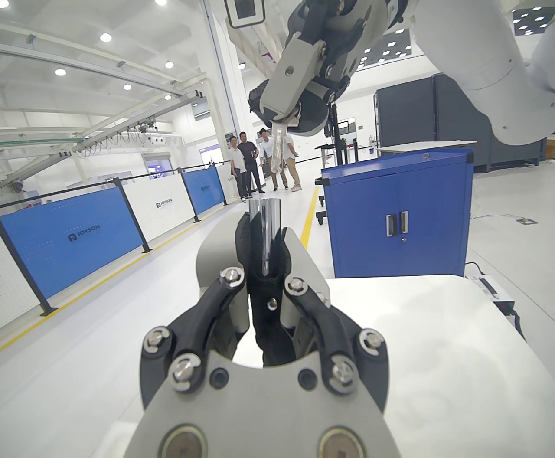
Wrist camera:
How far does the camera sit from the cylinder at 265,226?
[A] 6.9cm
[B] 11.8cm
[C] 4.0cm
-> B
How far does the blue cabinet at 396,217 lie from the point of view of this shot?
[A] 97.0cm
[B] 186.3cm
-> A
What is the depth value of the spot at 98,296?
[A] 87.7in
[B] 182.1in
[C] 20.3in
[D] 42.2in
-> A
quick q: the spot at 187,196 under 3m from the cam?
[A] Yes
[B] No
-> B
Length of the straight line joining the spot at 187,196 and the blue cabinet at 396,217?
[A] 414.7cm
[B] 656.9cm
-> A
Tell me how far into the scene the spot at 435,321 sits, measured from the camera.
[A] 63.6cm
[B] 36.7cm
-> B
